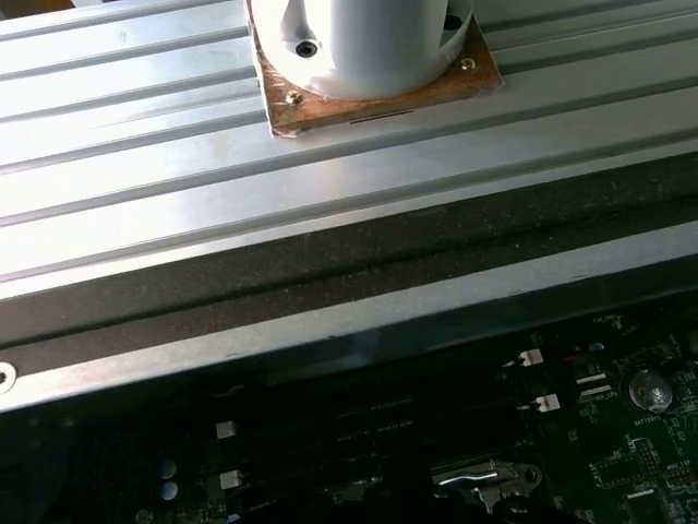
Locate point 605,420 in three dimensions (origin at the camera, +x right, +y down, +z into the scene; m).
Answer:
(0.118, 0.070, 0.196)

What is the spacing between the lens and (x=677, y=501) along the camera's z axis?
0.611 feet

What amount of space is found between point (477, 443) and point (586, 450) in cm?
4.9

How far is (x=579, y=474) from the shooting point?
0.189 meters

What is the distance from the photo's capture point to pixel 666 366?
20.3cm

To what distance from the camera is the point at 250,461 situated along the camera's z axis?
0.630ft

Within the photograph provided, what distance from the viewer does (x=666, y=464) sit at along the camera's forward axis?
19.0cm

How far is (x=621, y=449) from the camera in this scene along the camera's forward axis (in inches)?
7.56

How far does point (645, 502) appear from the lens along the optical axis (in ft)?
0.609

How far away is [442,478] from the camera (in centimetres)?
18.9

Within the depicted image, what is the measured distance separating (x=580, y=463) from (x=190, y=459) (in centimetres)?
17.5

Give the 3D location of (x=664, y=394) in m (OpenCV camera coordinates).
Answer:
(0.147, 0.059, 0.199)

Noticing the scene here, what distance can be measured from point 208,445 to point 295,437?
0.039 meters

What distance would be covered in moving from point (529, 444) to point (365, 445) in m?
0.074

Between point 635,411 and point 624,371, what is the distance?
1.8cm

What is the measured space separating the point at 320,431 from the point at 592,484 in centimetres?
12.2

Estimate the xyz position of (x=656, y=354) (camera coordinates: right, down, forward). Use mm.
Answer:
(147, 41, 204)

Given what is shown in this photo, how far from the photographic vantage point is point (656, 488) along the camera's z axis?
188mm
